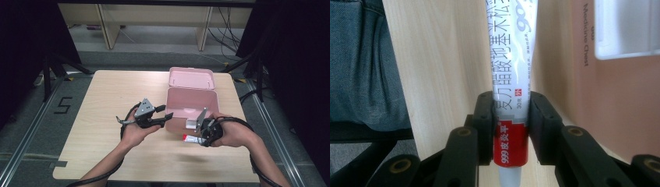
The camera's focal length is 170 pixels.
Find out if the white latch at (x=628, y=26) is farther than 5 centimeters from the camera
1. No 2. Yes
2.
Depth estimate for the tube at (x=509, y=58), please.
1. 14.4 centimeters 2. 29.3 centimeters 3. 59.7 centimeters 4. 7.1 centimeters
4.
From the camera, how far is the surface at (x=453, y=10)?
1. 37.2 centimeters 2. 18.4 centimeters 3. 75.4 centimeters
2.
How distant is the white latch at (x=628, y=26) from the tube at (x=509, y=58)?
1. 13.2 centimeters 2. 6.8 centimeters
2.
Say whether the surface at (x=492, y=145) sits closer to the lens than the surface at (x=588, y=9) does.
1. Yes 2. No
1.
